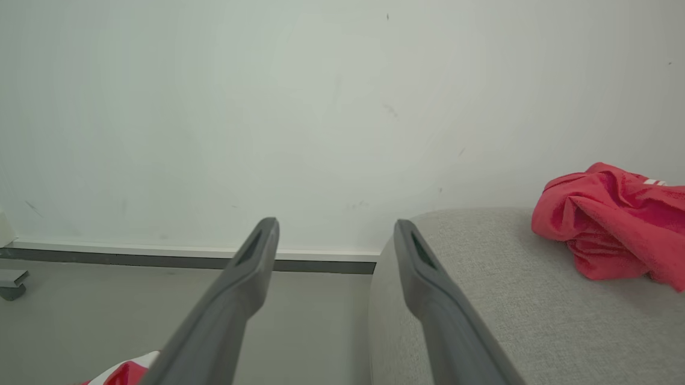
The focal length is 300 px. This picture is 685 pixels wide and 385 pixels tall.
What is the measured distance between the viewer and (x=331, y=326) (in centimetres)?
64.2

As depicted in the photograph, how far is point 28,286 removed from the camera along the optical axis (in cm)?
70.9

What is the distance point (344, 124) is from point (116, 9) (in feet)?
1.537

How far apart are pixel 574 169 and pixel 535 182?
0.279 ft

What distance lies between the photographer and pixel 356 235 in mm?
740

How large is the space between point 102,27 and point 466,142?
29.54 inches

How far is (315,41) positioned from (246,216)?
0.422m

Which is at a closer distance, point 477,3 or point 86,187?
point 477,3

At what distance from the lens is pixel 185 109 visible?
60.9cm

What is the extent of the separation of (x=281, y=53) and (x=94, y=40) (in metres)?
0.362

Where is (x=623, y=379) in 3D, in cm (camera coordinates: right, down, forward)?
(19.7, 13.0, 18.6)

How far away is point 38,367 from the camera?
52.5 centimetres

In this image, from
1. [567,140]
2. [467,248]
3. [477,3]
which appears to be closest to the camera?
[467,248]

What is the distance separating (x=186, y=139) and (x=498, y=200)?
2.366ft

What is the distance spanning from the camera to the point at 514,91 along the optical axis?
0.578 meters

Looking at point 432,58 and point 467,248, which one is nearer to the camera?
point 467,248

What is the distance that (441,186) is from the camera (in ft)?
2.209

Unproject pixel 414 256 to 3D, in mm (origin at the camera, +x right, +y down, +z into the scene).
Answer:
(21, 19, 86)

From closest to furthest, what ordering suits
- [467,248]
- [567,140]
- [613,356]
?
1. [613,356]
2. [467,248]
3. [567,140]

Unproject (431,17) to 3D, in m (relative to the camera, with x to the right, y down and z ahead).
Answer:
(0.157, -0.309, 0.528)

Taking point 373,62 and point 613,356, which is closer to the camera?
point 613,356

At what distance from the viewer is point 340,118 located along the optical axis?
611mm

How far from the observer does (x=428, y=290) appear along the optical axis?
76mm
